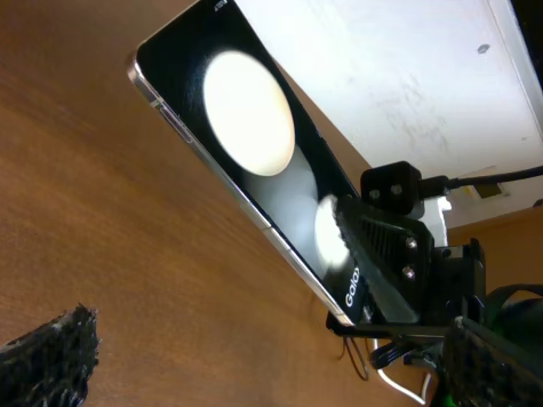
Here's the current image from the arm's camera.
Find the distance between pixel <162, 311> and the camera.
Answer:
416 millimetres.
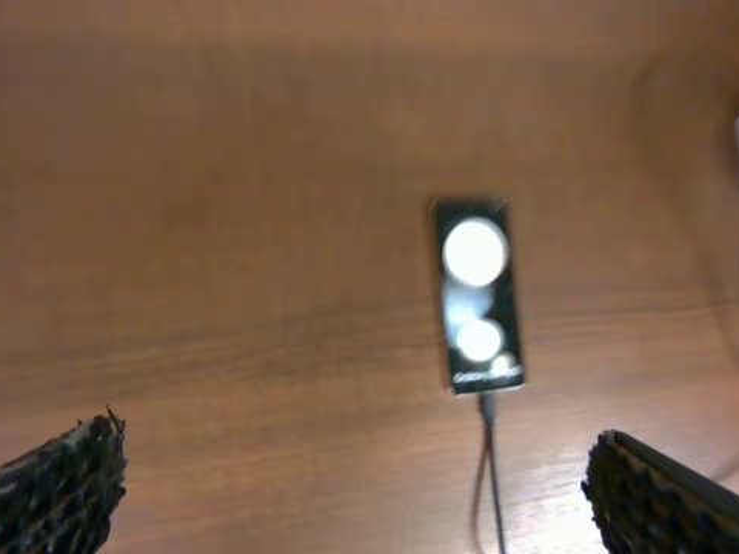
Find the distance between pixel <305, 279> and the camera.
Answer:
400 millimetres.
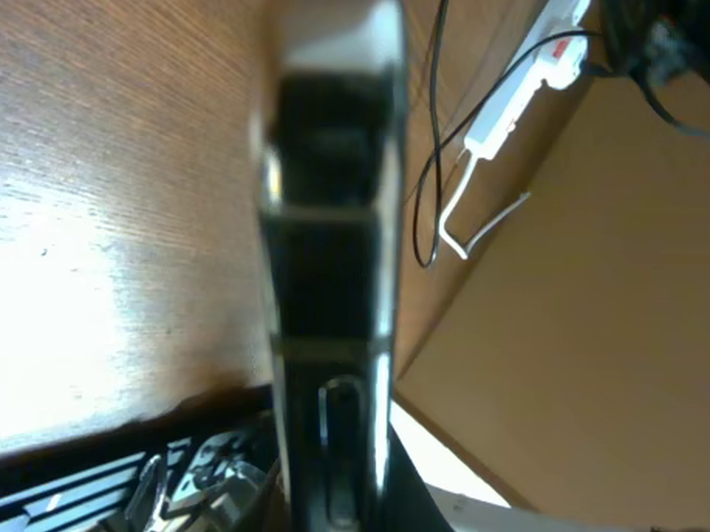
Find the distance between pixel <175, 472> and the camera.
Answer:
379 millimetres.
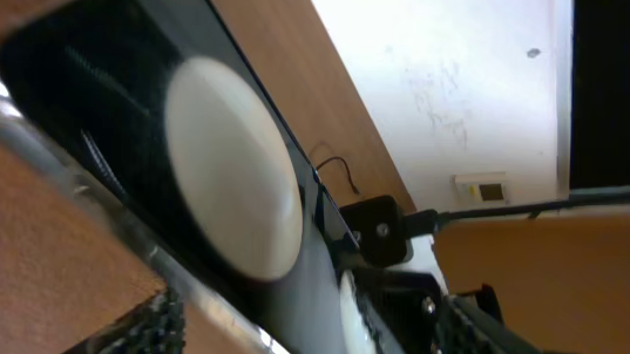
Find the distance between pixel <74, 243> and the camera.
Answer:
307 millimetres.
